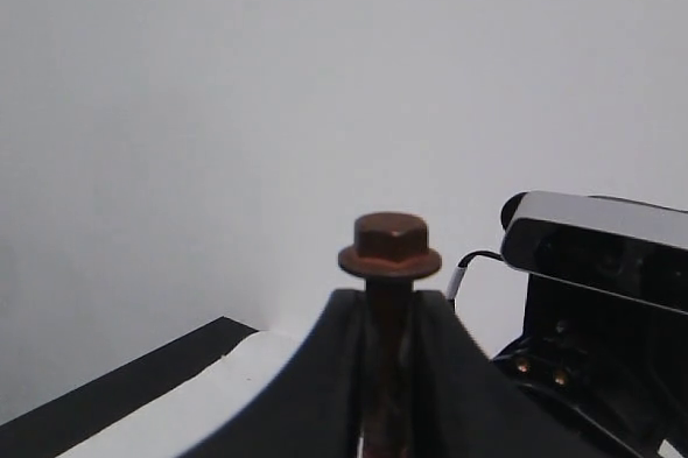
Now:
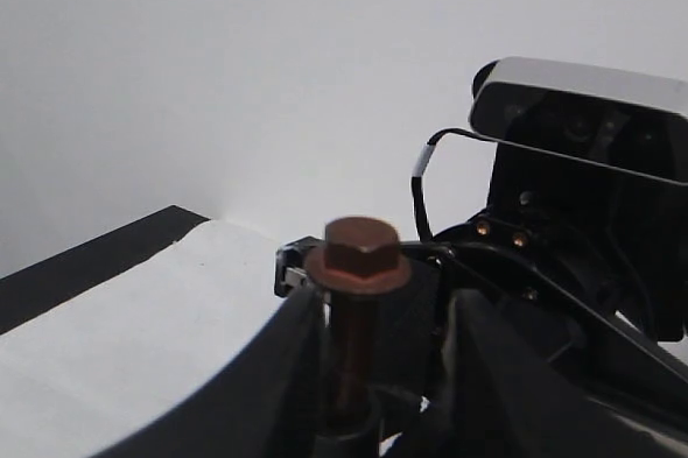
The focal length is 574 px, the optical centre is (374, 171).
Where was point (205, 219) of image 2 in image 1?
[254, 331]
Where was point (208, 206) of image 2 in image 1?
[255, 317]
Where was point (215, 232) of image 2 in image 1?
[263, 344]
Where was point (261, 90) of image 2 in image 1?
[307, 202]
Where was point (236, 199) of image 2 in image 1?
[283, 310]
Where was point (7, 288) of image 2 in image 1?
[63, 407]
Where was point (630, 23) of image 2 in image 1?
[662, 128]
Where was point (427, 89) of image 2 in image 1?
[465, 196]
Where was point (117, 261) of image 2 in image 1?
[167, 377]
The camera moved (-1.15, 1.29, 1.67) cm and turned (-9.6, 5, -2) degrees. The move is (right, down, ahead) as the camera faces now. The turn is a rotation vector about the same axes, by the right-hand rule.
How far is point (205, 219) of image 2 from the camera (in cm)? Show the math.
Match in image 1: (254, 331)
Lens distortion: small
Corrected for the turn = (254, 331) rotated by (9.6, -5, 2) degrees = (201, 228)
Shift in y = 228 - 219 = 9 px, too small to triangulate
Depth ≈ 76.5 cm
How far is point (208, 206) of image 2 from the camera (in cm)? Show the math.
Match in image 1: (255, 317)
Lens distortion: small
Corrected for the turn = (255, 317) rotated by (9.6, -5, 2) degrees = (202, 215)
Shift in y = 215 - 206 = 9 px, too small to triangulate
Depth ≈ 77.4 cm
